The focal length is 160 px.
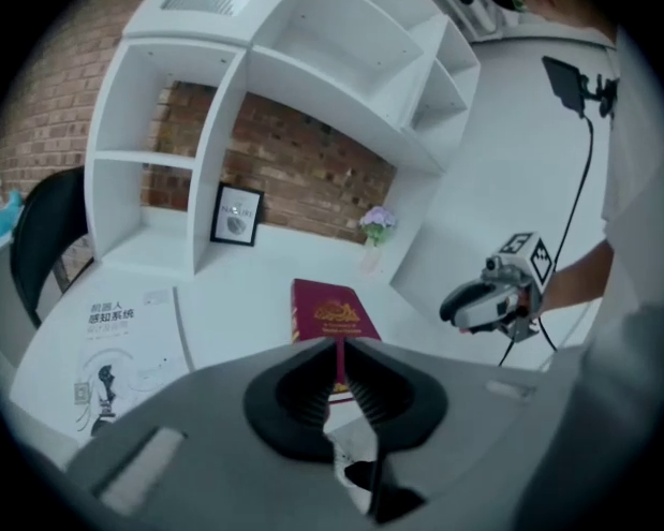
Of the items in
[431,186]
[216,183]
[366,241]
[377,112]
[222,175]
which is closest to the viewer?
[377,112]

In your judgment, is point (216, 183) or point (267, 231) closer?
point (216, 183)

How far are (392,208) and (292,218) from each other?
0.46 meters

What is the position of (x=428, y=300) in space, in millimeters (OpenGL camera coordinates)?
(549, -207, -829)

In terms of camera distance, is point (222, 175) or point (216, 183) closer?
point (216, 183)

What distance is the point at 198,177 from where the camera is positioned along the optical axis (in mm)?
234

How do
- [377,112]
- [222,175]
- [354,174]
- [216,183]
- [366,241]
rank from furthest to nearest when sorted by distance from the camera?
1. [366,241]
2. [354,174]
3. [222,175]
4. [216,183]
5. [377,112]

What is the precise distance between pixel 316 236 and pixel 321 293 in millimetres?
358

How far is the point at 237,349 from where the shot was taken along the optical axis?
23.8 cm

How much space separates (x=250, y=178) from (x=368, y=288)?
61.4 centimetres

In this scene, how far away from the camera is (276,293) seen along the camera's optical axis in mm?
406

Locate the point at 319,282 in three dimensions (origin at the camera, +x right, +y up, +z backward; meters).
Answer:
(-0.034, -0.045, -0.422)

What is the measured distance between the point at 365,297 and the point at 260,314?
34.9 centimetres

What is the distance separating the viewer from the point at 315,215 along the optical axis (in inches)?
27.91

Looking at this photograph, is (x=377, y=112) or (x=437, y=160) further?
(x=437, y=160)

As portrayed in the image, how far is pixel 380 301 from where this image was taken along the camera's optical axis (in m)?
0.56

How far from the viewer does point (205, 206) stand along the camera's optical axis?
1.100 feet

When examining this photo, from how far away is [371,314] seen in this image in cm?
47.8

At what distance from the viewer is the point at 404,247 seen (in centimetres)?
64.5

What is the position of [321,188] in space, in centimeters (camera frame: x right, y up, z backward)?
(-4.8, 33.3, -65.1)

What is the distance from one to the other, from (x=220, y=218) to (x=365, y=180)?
0.64 metres

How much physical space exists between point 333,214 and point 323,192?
115mm

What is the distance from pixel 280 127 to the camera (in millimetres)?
456
